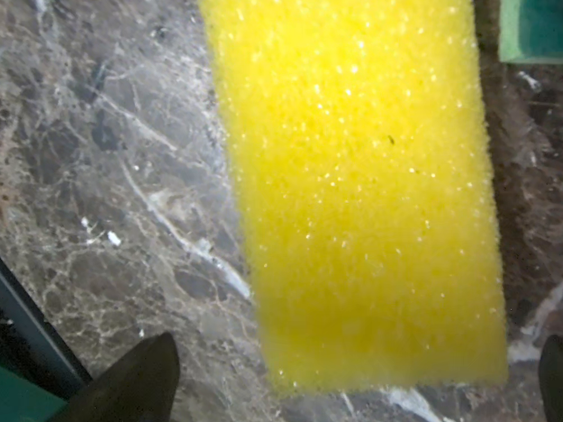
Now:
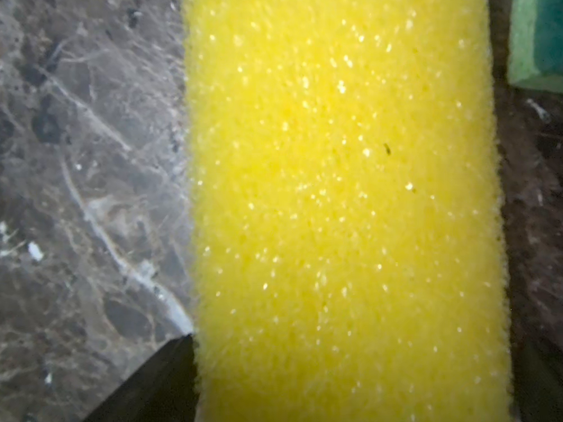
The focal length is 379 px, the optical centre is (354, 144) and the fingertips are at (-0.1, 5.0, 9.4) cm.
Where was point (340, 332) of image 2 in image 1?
[366, 287]
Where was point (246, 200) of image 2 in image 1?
[279, 191]
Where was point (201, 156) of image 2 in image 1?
[238, 158]
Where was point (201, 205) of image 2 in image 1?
[243, 198]
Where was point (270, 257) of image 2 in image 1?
[303, 235]
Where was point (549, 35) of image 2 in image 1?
[530, 23]
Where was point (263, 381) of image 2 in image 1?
[308, 327]
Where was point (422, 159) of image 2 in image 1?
[422, 145]
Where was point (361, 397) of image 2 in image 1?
[386, 335]
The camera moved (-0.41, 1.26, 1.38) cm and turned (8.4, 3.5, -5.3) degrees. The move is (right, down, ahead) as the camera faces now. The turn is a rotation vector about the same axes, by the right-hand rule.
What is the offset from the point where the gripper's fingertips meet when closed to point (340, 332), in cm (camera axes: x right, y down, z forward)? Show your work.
Match in image 1: (366, 287)
Lens distortion: small
Corrected for the turn = (366, 287) rotated by (-8.4, -3.5, 5.3) degrees = (326, 354)
Disparity in y = 354 − 332 = 22 px
Pixels from centre = 354 − 144 = 210 px
Depth = (focal length × move down − pixels from centre × move ahead) ÷ disparity = (379 × 1.26 − 210 × 1.38) ÷ 22 = (477.54 − 289.8) ÷ 22 = 187.74 ÷ 22 = 8.5 cm
Right of the camera ≈ -0.3 cm
Down from the camera ≈ 4.0 cm
From the fingertips = (right, down, depth) − fingertips = (-0.3, 4.0, 8.5) − (-0.1, 5.0, 9.4) = (-0.2, -1.0, -0.9) cm
Is that point where the fingertips would close? maybe
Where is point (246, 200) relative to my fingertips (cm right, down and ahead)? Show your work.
Match in image 1: (279, 191)
Lens distortion: small
Corrected for the turn = (279, 191) rotated by (-8.4, -3.5, 5.3) degrees = (245, 241)
Disparity in y = 241 − 200 = 41 px
Pixels from centre = 241 − 144 = 97 px
Depth = (focal length × move down − pixels from centre × move ahead) ÷ disparity = (379 × 1.26 − 97 × 1.38) ÷ 41 = (477.54 − 133.86) ÷ 41 = 343.68 ÷ 41 = 8.4 cm
Right of the camera = (x − centre x) × depth ÷ focal length = (246 − 354) × 8.4 ÷ 379 = -2.4 cm
Down from the camera = (y − centre y) × depth ÷ focal length = (200 − 144) × 8.4 ÷ 379 = 1.2 cm
From the fingertips = (right, down, depth) − fingertips = (-2.4, 1.2, 8.4) − (-0.1, 5.0, 9.4) = (-2.3, -3.8, -1.0) cm
Is that point where the fingertips would close? no
